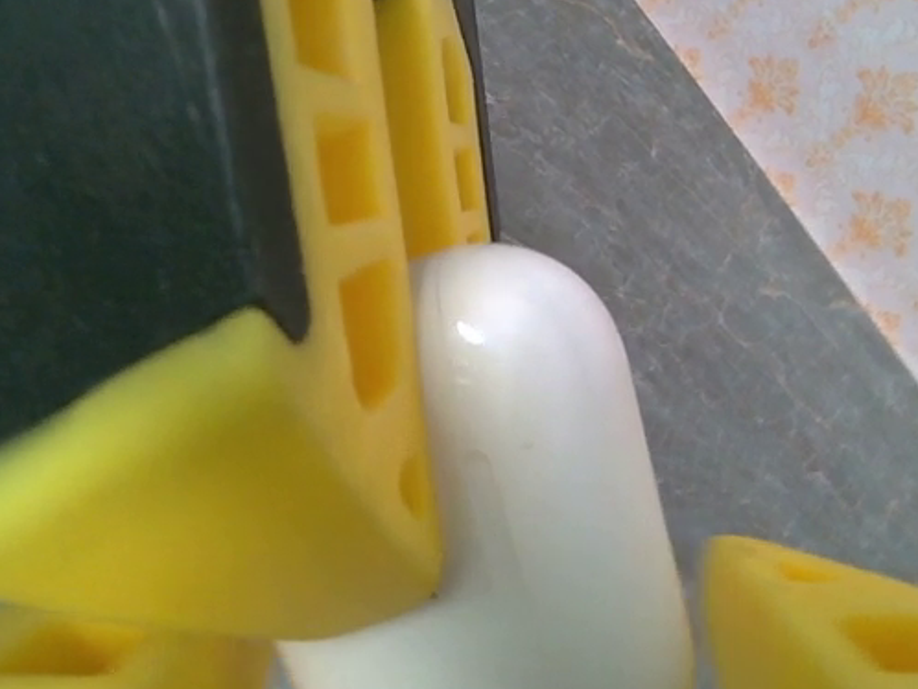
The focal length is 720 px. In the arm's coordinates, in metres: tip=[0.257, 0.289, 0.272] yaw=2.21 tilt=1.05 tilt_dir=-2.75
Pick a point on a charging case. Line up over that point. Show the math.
Charging case: at (520, 470)
Going straight down, the gripper lands at: (493, 568)
Gap right in the image ≈ -0.010 m, ignoring height (the point only appears right of the landing spot because of the viewpoint)
Gap up in the image ≈ 0.003 m
Image right, in the arm's axes = (cos(yaw), sin(yaw)) = (cos(2.21), sin(2.21)) = (-0.597, 0.803)
Image up, in the arm's axes = (-sin(yaw), cos(yaw)) = (-0.803, -0.597)
Move = gap right · image right + gap up · image up = -0.010 · (-0.597, 0.803) + 0.003 · (-0.803, -0.597) = (0.004, -0.010) m
Goal = tip + move = (0.257, 0.289) + (0.004, -0.010) = (0.261, 0.279) m
Distance to move = √(0.004² + (-0.010)²) = 0.011 m
Lined up before moving (within 0.02 m)? 0.011 < 0.02, so yes
